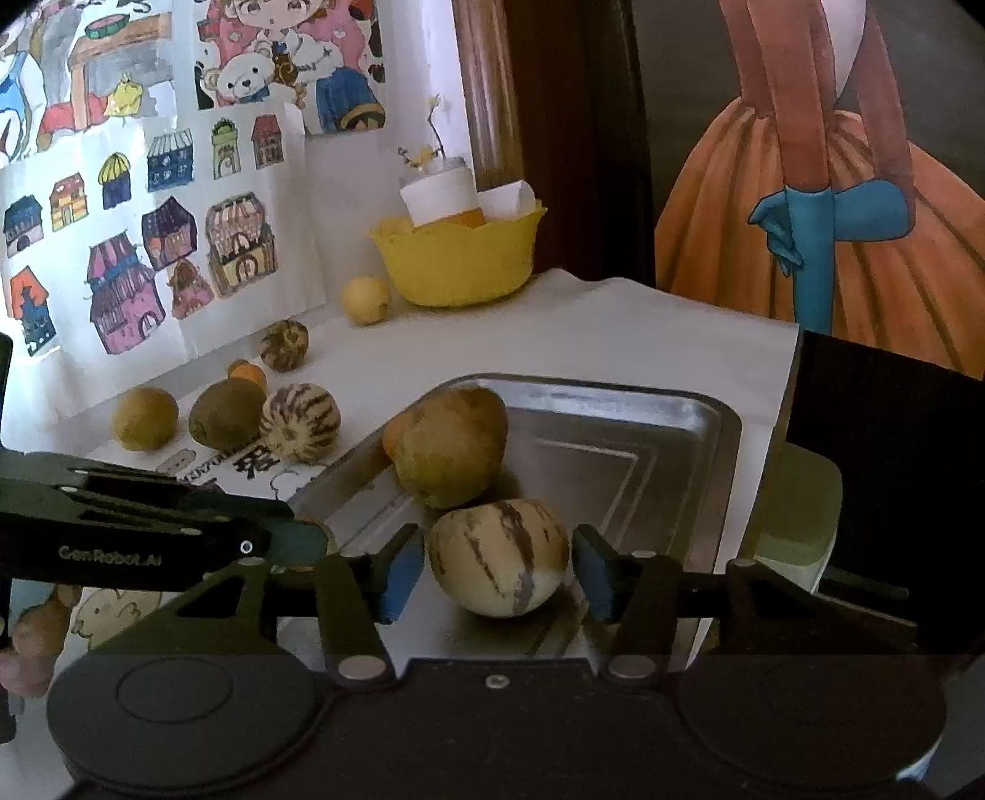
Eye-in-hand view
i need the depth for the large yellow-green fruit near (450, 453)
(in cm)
~20.6 centimeters.
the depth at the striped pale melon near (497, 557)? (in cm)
~12.9 centimeters.
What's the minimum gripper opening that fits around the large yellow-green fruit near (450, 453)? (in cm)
~6.3 centimeters.
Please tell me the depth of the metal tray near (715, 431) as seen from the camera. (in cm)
~22.6 centimeters.
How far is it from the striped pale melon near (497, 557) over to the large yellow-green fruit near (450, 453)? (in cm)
~8.4 centimeters.
